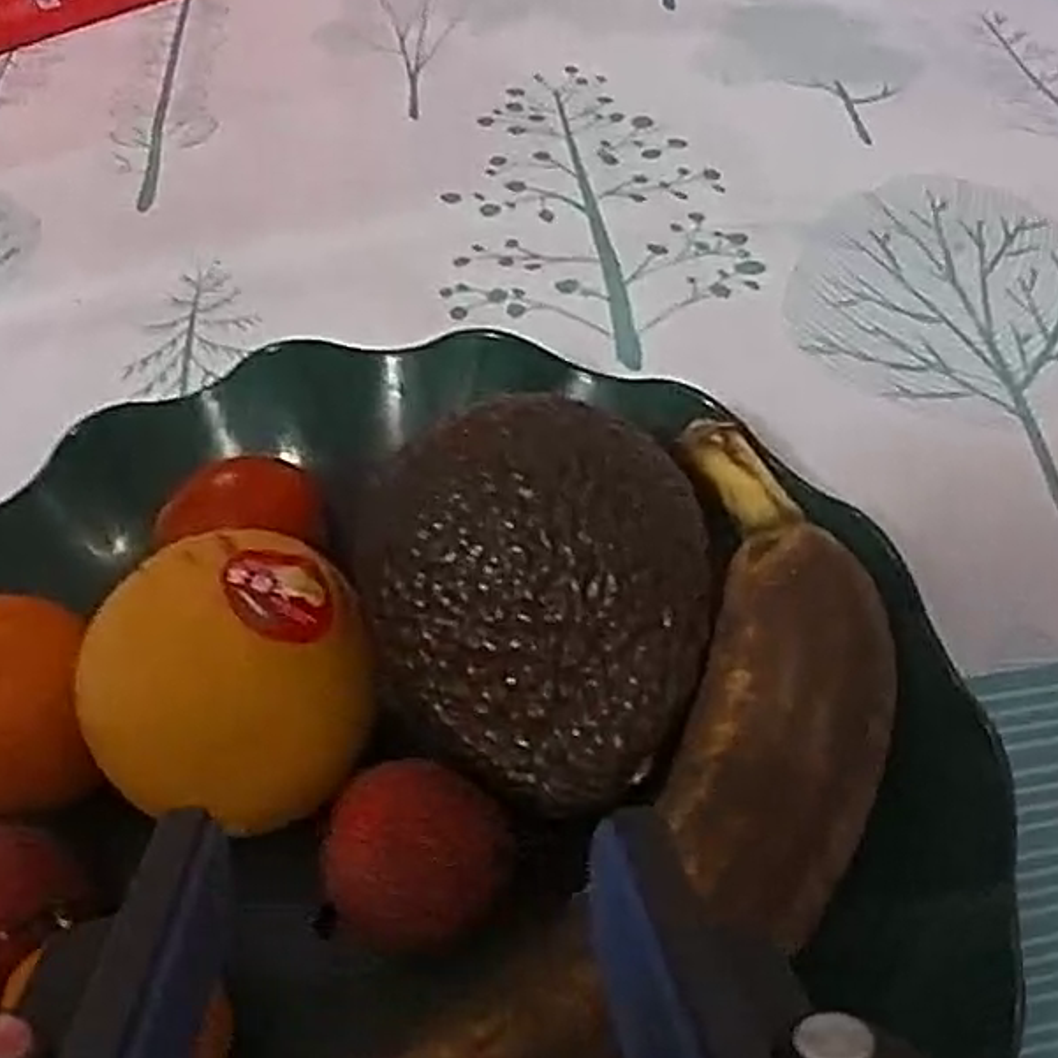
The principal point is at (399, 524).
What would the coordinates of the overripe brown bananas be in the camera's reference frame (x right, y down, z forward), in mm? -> 60, 26, 161
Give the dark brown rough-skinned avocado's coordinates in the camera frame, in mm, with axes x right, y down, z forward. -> 20, 7, 164
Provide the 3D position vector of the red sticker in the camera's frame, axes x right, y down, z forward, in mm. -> -21, 7, 176
